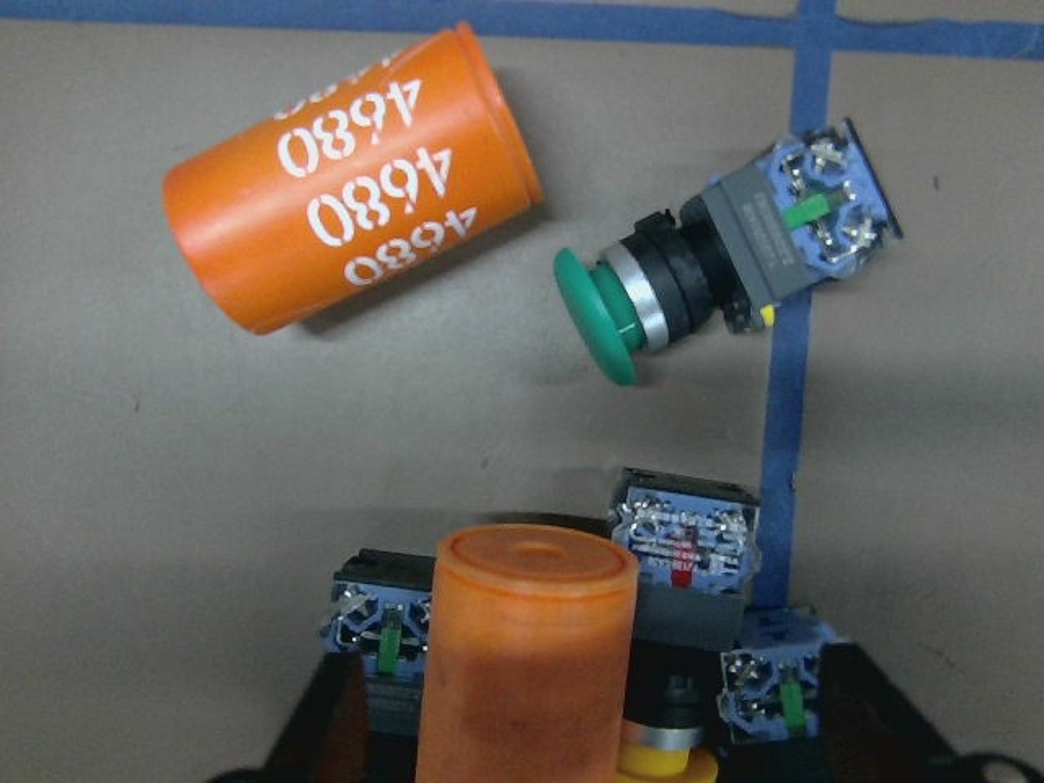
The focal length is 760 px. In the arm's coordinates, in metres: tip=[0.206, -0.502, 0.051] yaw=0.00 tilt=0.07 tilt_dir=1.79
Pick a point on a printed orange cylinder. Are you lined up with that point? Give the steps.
Printed orange cylinder: at (400, 162)
Spot straight below the gripper: (585, 665)
Offset right in the picture ≈ -0.038 m
Offset up in the picture ≈ 0.109 m
Picture right, in the arm's axes = (cos(yaw), sin(yaw)) = (cos(0.00), sin(0.00)) = (1.000, 0.000)
Picture up, in the arm's axes = (-sin(yaw), cos(yaw)) = (0.000, 1.000)
Move = offset right × picture right + offset up × picture up = -0.038 × (1.000, 0.000) + 0.109 × (0.000, 1.000) = (-0.038, 0.109) m
Target = tip + move = (0.206, -0.502) + (-0.038, 0.109) = (0.168, -0.393) m
Distance to move = √((-0.038)² + 0.109²) = 0.115 m
Lined up (within 0.02 m)? 0.115 ≥ 0.02, so no
